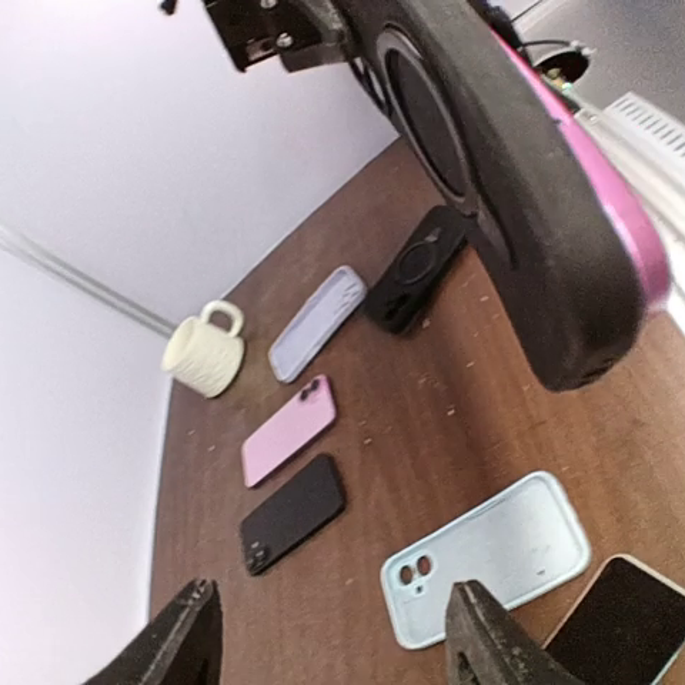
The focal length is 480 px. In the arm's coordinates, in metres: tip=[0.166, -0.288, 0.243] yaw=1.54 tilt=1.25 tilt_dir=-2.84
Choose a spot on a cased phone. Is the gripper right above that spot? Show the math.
Cased phone: pixel (632, 621)
Where the gripper would land: (609, 625)
Offset right in the picture ≈ 0.014 m
Offset up in the picture ≈ -0.002 m
Picture right, in the arm's axes = (cos(yaw), sin(yaw)) = (cos(1.54), sin(1.54)) = (0.031, 1.000)
Picture up, in the arm's axes = (-sin(yaw), cos(yaw)) = (-1.000, 0.031)
Move = offset right · picture right + offset up · picture up = 0.014 · (0.031, 1.000) + (-0.002) · (-1.000, 0.031) = (0.002, 0.014) m
Target = tip + move = (0.166, -0.288) + (0.002, 0.014) = (0.168, -0.274) m
Length of the move = √(0.002² + 0.014²) = 0.014 m
Lined up (within 0.02 m)? 0.014 < 0.02, so yes
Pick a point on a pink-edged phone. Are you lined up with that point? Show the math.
Pink-edged phone: pixel (308, 413)
Where the gripper would land: (609, 625)
Offset right in the picture ≈ -0.251 m
Offset up in the picture ≈ 0.261 m
Picture right, in the arm's axes = (cos(yaw), sin(yaw)) = (cos(1.54), sin(1.54)) = (0.031, 1.000)
Picture up, in the arm's axes = (-sin(yaw), cos(yaw)) = (-1.000, 0.031)
Move = offset right · picture right + offset up · picture up = -0.251 · (0.031, 1.000) + 0.261 · (-1.000, 0.031) = (-0.269, -0.243) m
Target = tip + move = (0.166, -0.288) + (-0.269, -0.243) = (-0.103, -0.531) m
Length of the move = √((-0.269)² + (-0.243)²) = 0.363 m
Lined up (within 0.02 m)? 0.363 ≥ 0.02, so no
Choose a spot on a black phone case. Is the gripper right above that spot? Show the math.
Black phone case: pixel (308, 500)
Where the gripper would land: (609, 625)
Offset right in the picture ≈ -0.250 m
Offset up in the picture ≈ 0.161 m
Picture right, in the arm's axes = (cos(yaw), sin(yaw)) = (cos(1.54), sin(1.54)) = (0.031, 1.000)
Picture up, in the arm's axes = (-sin(yaw), cos(yaw)) = (-1.000, 0.031)
Move = offset right · picture right + offset up · picture up = -0.250 · (0.031, 1.000) + 0.161 · (-1.000, 0.031) = (-0.169, -0.245) m
Target = tip + move = (0.166, -0.288) + (-0.169, -0.245) = (-0.003, -0.533) m
Length of the move = √((-0.169)² + (-0.245)²) = 0.298 m
Lined up (within 0.02 m)? 0.298 ≥ 0.02, so no
